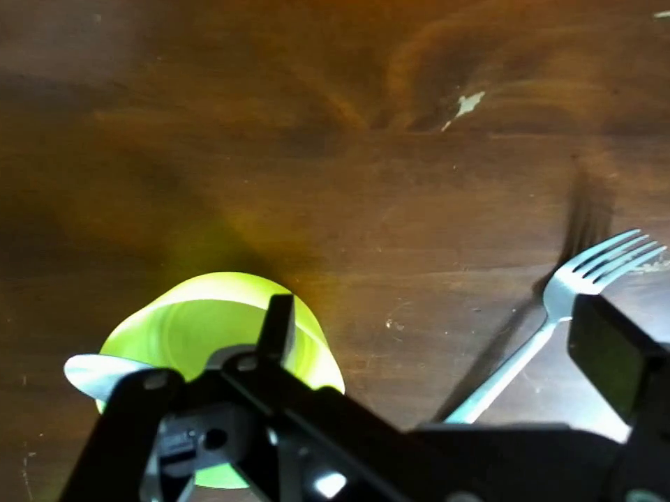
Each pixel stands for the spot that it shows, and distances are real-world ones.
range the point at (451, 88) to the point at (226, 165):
11.0 centimeters
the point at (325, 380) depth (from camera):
24.4 centimeters
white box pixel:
not in this picture
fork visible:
yes
